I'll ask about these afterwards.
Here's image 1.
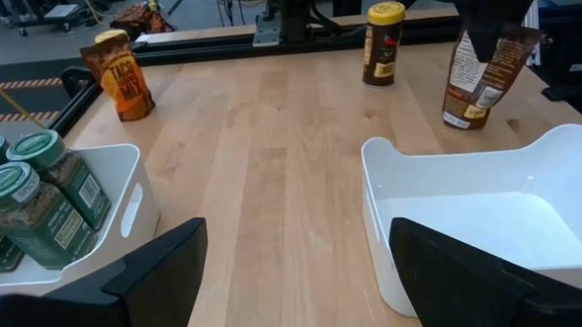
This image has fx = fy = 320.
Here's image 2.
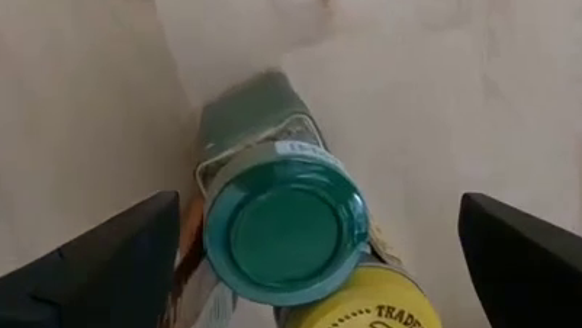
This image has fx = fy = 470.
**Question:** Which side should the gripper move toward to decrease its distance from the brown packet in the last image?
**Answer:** Left

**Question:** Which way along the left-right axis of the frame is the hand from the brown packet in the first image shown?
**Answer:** Left

